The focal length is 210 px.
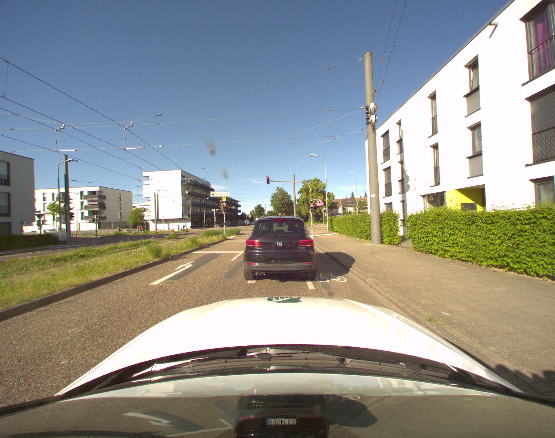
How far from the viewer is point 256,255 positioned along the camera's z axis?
4799mm

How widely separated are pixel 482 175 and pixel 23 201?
36979 millimetres

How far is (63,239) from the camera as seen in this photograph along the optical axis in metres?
21.7

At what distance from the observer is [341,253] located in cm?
859

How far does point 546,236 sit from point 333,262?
4873mm

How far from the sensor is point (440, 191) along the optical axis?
1135cm

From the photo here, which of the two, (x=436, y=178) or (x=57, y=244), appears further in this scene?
(x=57, y=244)

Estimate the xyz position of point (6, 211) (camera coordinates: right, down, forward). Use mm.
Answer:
(-26370, -618, 19895)

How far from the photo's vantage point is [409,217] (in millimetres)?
8295

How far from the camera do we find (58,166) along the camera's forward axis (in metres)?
21.8

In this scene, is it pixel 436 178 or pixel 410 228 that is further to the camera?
pixel 436 178

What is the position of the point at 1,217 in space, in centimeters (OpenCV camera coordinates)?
(-2613, -2, 1941)

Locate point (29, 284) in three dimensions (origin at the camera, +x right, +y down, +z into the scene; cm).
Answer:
(-640, 167, 528)

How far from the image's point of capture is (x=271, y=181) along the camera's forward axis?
780 inches

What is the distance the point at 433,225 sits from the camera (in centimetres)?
713

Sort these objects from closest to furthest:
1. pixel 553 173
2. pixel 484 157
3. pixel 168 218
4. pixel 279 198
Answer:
pixel 553 173 → pixel 484 157 → pixel 168 218 → pixel 279 198

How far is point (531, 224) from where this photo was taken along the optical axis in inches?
171

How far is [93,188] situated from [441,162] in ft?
257

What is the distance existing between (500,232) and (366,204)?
59.0m

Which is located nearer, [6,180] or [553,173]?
[553,173]

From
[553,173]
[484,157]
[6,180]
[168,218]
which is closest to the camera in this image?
[553,173]

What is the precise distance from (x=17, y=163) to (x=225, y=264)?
28.8 m

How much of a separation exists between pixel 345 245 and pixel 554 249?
24.0 ft
